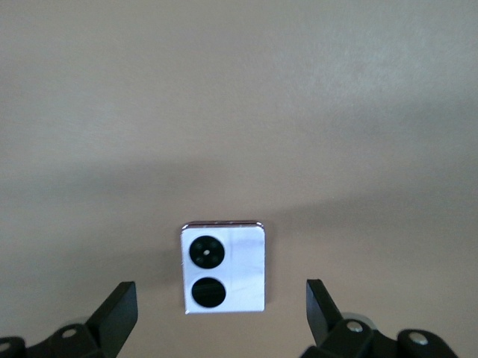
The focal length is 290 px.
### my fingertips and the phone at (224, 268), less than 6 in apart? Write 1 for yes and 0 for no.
1

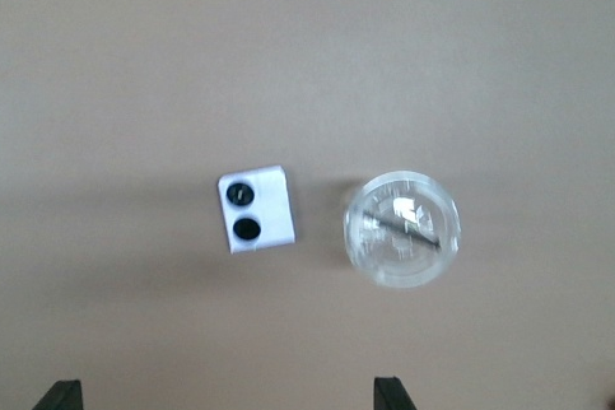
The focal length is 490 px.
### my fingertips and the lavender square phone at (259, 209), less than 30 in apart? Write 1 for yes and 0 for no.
1

